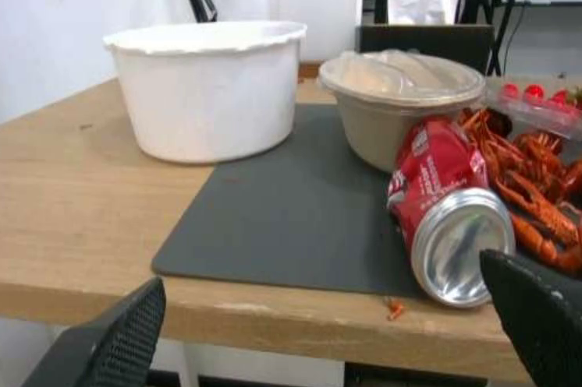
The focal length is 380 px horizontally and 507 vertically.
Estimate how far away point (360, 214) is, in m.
0.307
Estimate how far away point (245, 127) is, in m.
0.388
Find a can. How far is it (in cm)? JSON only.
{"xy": [451, 217], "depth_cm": 19.7}
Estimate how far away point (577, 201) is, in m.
0.309
